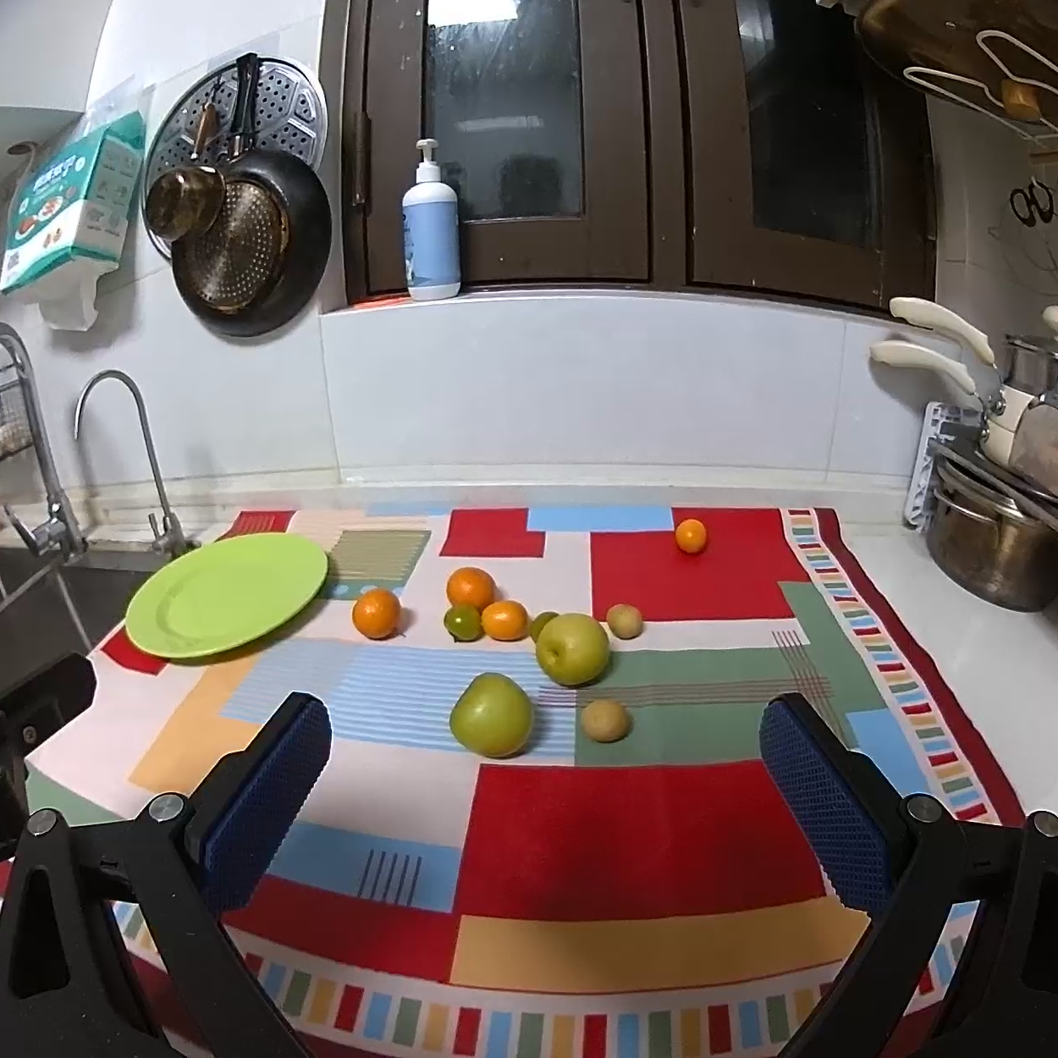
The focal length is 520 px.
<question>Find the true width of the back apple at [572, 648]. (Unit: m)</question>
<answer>~0.050 m</answer>
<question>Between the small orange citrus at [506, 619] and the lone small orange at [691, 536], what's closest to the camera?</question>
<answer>the small orange citrus</answer>
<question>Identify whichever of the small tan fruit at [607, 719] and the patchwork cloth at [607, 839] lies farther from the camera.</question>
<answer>the small tan fruit</answer>
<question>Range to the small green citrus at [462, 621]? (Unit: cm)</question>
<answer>~38.7 cm</answer>
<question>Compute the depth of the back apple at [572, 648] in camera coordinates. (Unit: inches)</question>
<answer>~13.1 in</answer>
